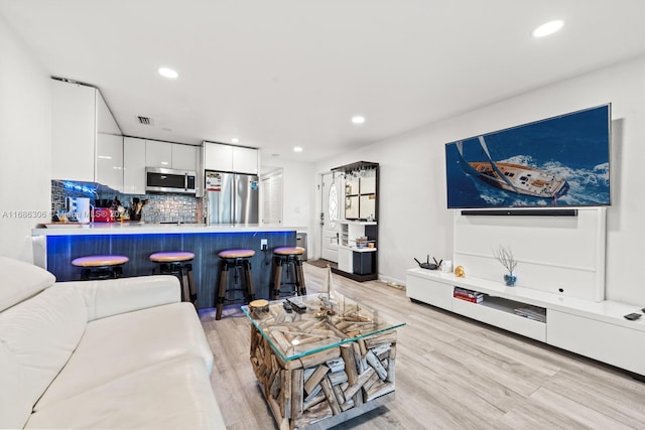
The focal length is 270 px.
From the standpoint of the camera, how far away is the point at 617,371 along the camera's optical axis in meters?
2.04

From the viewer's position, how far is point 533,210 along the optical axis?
8.90 ft

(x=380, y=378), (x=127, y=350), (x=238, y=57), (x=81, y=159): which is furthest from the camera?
(x=81, y=159)

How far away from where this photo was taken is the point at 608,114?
2176mm

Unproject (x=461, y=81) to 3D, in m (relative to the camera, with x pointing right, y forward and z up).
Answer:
(1.34, 2.63, 1.29)

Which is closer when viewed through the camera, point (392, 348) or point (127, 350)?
point (127, 350)

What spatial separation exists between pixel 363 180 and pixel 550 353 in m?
3.54

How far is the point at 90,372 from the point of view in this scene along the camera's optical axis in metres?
1.22

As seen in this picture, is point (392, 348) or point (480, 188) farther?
point (480, 188)

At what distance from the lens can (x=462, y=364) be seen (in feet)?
6.94

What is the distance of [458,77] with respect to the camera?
8.38 ft

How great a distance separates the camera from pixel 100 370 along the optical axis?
123 cm

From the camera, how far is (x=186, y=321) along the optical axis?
1681mm

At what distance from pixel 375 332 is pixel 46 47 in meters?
3.26

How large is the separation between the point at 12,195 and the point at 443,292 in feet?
12.9

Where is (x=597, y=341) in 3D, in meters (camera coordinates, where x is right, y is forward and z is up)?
(2.10, 2.08, -0.97)

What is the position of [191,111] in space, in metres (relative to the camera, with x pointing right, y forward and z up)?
(-1.66, 3.46, 1.32)

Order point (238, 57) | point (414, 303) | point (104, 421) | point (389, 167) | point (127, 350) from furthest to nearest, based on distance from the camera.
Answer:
point (389, 167) > point (414, 303) > point (238, 57) > point (127, 350) > point (104, 421)

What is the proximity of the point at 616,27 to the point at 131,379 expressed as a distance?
354 centimetres

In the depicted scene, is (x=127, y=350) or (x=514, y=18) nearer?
(x=127, y=350)

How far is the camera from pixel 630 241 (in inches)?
88.9

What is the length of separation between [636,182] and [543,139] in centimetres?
74

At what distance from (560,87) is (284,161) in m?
4.99
